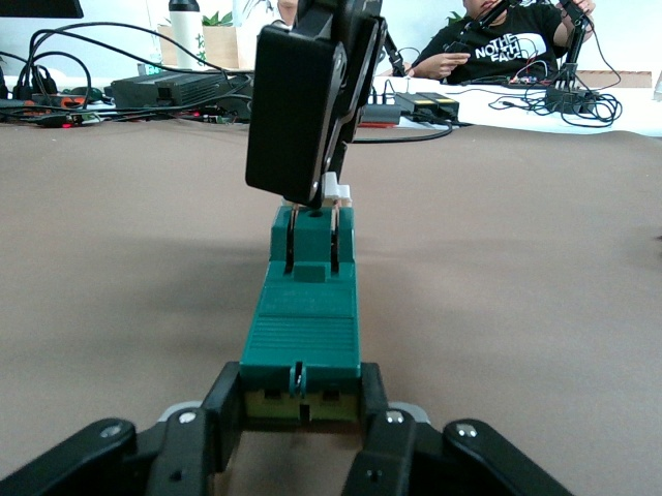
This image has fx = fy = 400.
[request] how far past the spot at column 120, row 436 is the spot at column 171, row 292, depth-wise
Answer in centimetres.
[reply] 12.1
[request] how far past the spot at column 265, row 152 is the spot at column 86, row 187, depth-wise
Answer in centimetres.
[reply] 20.4
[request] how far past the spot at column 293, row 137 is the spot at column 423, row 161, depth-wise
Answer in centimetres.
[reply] 29.5
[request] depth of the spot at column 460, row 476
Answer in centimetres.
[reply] 10.3
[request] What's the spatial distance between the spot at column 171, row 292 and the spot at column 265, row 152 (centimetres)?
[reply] 10.8
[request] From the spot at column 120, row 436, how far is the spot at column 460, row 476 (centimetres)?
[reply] 9.0
